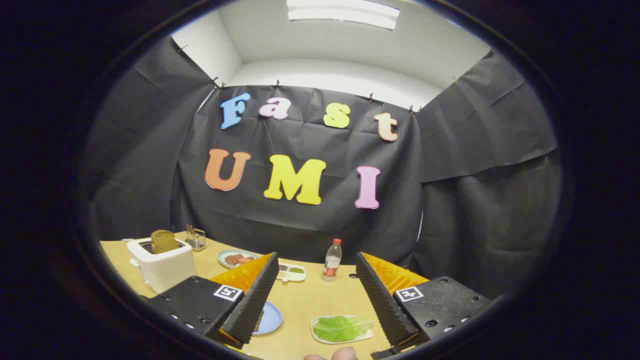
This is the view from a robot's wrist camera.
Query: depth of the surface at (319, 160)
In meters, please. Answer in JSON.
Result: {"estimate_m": 1.03}
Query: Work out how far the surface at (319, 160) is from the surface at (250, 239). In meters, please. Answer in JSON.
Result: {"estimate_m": 0.73}
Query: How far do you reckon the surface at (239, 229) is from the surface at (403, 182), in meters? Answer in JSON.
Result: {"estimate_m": 1.15}
